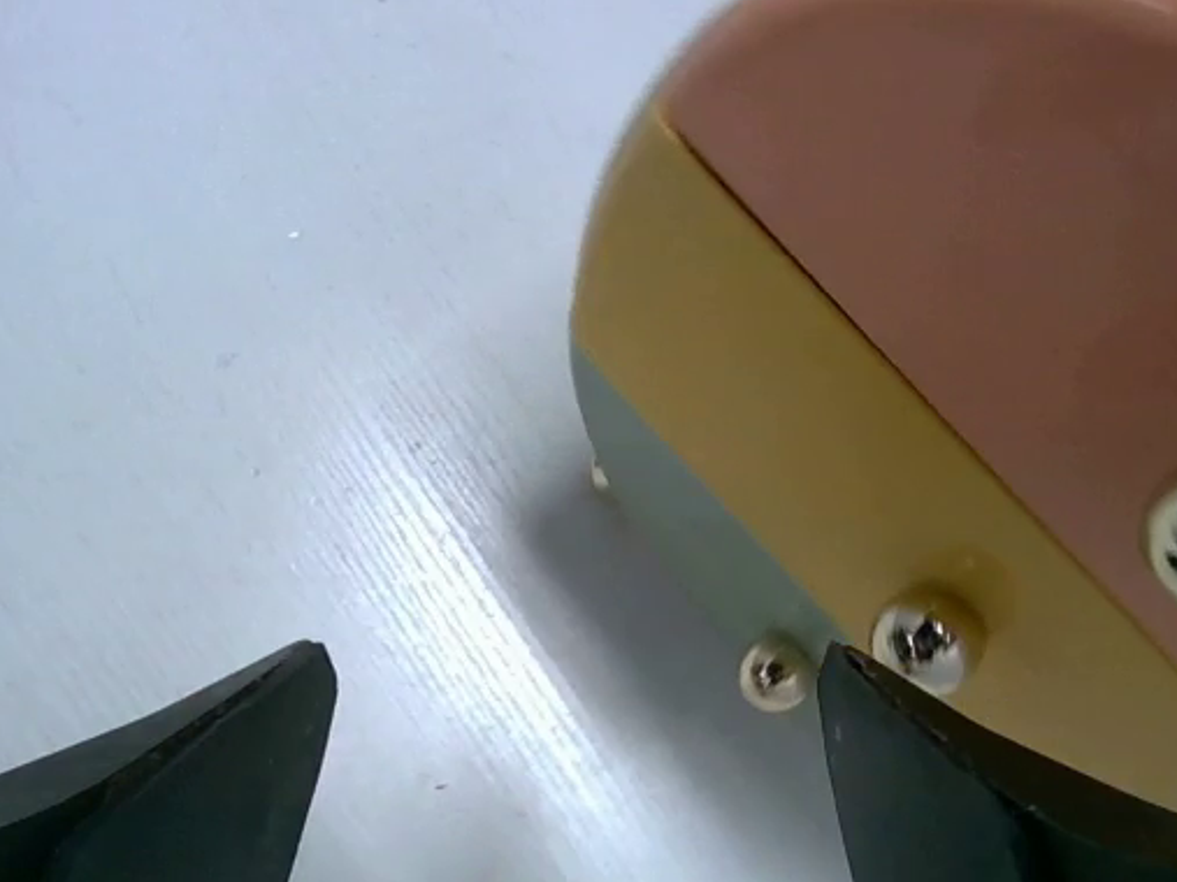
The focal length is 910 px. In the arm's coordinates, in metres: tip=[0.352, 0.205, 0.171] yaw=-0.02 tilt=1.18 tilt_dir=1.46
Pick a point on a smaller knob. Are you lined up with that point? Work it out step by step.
Smaller knob: at (925, 639)
Spot straight below the gripper: (489, 748)
Error right in the image ≈ 0.070 m
Error up in the image ≈ 0.010 m
Image right, in the arm's axes = (cos(yaw), sin(yaw)) = (cos(-0.02), sin(-0.02)) = (1.000, -0.020)
Image up, in the arm's axes = (-sin(yaw), cos(yaw)) = (0.020, 1.000)
Move = error right · image right + error up · image up = 0.070 · (1.000, -0.020) + 0.010 · (0.020, 1.000) = (0.070, 0.009) m
Goal = tip + move = (0.352, 0.205) + (0.070, 0.009) = (0.422, 0.214) m
Length of the move = √(0.070² + 0.009²) = 0.071 m
Lined up (within 0.02 m)? 0.071 ≥ 0.02, so no
